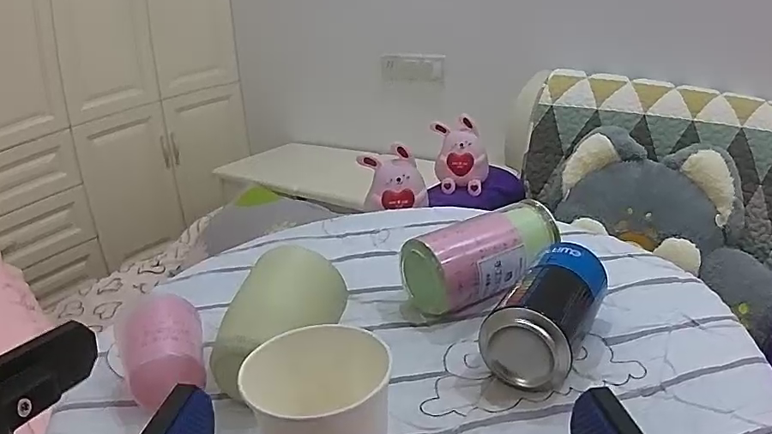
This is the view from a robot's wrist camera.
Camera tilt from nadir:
69°
